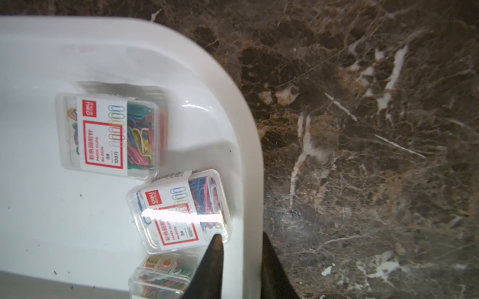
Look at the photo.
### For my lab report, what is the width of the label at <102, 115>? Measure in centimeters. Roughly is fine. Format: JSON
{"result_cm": 3}

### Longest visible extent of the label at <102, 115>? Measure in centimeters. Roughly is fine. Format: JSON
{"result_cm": 5}

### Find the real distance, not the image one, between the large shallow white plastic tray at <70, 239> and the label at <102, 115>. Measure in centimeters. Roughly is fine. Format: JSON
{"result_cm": 14}

